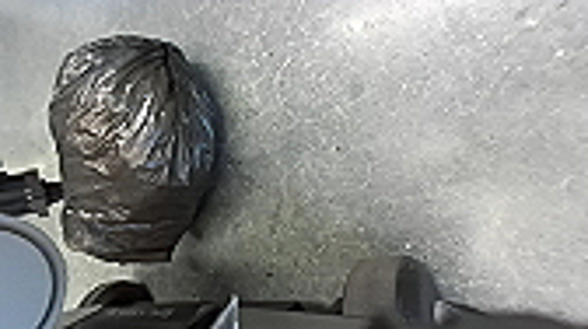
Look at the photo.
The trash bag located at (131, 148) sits 16 inches from the camera.
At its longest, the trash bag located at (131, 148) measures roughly 12 inches.
